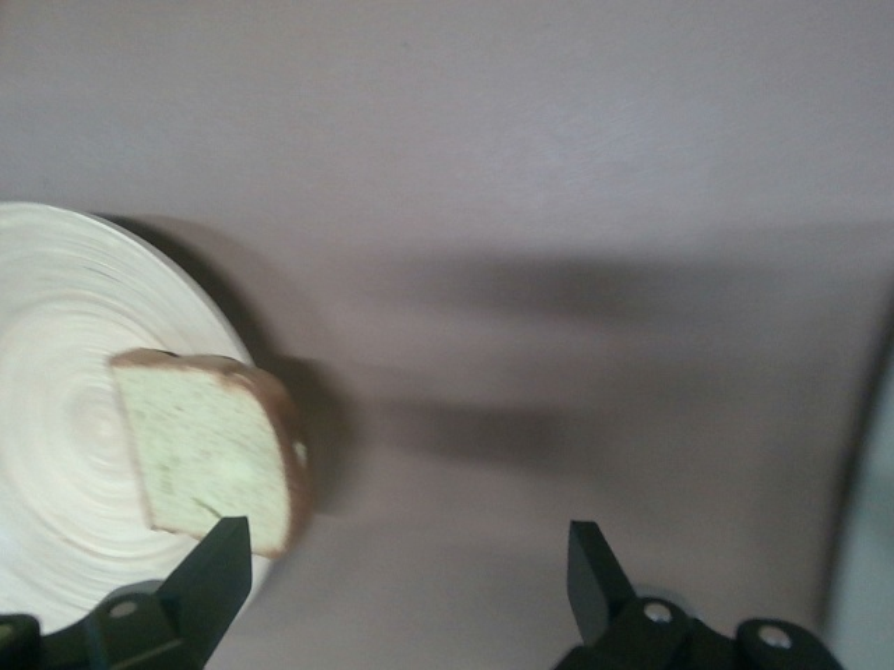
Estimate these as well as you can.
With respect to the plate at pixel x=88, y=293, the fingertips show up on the right side of the frame.
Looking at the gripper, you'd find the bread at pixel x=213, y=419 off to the left in this shot.
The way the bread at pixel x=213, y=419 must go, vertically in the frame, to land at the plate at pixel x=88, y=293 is up.
